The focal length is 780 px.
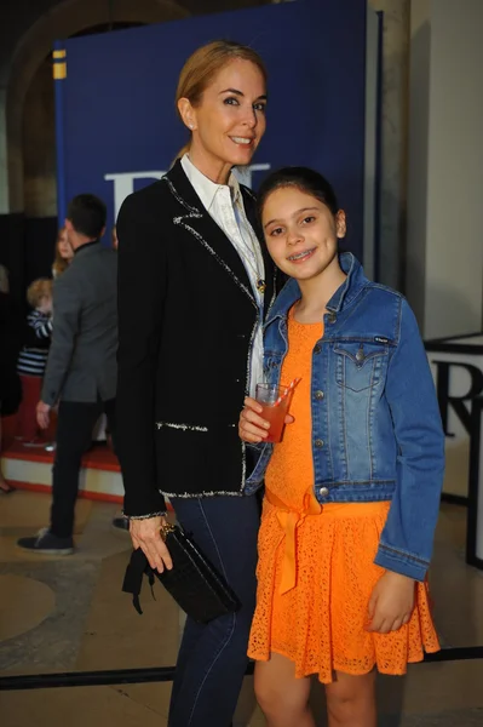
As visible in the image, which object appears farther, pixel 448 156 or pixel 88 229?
pixel 448 156

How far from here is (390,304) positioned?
148cm

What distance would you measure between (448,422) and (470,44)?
2.17 metres

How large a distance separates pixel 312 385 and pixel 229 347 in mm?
205

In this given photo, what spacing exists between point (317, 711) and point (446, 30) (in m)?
3.75

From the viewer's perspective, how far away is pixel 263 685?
5.25ft

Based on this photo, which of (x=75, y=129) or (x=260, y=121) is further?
(x=75, y=129)

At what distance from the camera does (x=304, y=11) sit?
12.8 ft

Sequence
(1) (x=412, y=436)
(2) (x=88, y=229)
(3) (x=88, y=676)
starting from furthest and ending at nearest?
(2) (x=88, y=229) > (3) (x=88, y=676) > (1) (x=412, y=436)

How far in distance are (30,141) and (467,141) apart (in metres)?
8.38

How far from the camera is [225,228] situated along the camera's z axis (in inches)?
66.4

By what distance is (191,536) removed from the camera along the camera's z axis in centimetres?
165

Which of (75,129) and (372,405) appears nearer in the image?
(372,405)

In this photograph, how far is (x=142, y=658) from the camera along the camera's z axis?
261cm

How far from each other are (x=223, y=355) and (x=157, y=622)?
1.62m

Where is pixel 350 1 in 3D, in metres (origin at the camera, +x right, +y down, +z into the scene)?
(0.54, -1.78, 3.84)

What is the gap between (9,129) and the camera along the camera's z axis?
9.28 m

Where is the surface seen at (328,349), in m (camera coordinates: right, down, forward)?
(0.17, -0.03, 1.51)

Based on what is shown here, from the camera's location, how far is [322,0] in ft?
12.7

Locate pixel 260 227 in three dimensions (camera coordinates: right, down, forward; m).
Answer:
(0.04, -0.30, 1.72)

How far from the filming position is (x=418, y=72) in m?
4.62

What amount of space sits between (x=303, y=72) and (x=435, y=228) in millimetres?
1238

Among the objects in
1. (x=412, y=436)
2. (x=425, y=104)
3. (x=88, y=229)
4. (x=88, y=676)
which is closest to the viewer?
(x=412, y=436)
